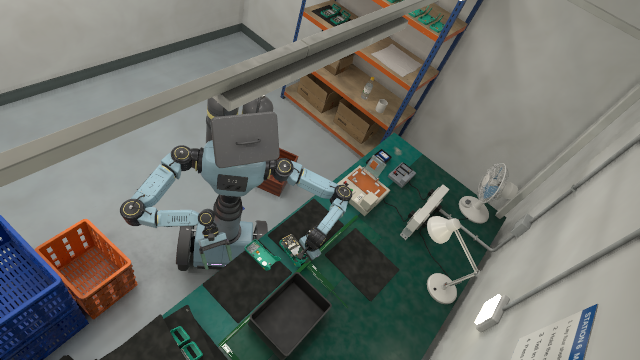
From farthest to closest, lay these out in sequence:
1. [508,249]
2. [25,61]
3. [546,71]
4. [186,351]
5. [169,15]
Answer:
[169,15], [25,61], [546,71], [508,249], [186,351]

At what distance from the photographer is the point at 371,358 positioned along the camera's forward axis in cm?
169.3

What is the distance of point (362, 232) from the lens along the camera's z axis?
2.11m

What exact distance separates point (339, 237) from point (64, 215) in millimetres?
1870

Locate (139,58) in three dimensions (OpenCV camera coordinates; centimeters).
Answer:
(-172.5, -116.1, 357.1)

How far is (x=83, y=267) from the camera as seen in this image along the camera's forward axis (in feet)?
7.61

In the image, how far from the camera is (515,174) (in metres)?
3.11

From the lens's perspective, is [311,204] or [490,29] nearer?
[311,204]

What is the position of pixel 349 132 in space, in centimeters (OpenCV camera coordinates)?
(28.3, -45.5, 358.2)

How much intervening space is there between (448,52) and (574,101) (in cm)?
95.6

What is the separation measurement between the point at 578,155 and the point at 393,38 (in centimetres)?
171.0

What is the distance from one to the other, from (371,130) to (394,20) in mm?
2408

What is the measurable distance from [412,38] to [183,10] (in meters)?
2.20

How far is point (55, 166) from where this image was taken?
8.860ft

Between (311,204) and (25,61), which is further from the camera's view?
(25,61)

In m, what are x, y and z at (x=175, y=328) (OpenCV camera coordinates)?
(-0.572, 0.588, 1.479)

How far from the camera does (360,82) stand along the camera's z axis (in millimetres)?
3444

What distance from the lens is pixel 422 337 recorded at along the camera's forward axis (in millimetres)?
1819

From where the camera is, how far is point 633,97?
171.4 centimetres

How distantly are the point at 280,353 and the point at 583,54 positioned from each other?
8.436 feet

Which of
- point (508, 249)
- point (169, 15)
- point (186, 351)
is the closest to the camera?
point (186, 351)

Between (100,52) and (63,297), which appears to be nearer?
(63,297)

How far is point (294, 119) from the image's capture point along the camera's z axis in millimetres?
3682
